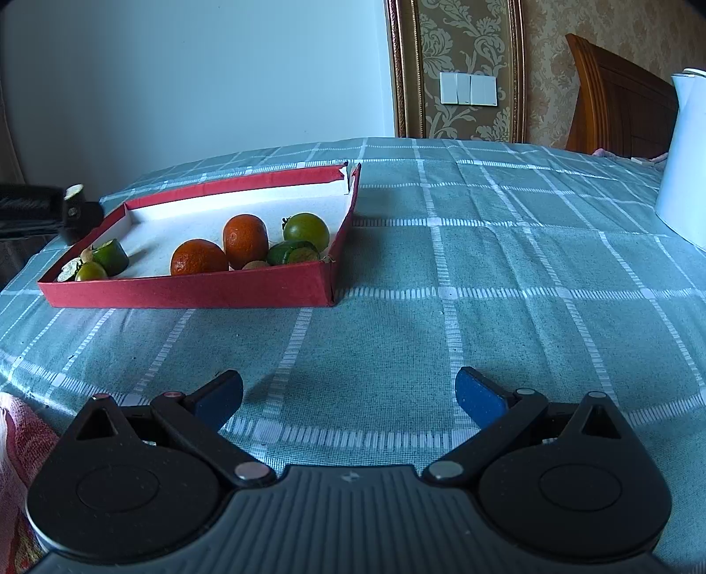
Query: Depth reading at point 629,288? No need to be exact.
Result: It's 0.20 m away.
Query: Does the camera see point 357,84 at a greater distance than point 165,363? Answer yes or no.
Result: yes
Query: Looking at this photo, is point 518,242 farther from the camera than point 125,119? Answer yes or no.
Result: no
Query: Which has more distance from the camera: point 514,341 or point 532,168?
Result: It would be point 532,168.
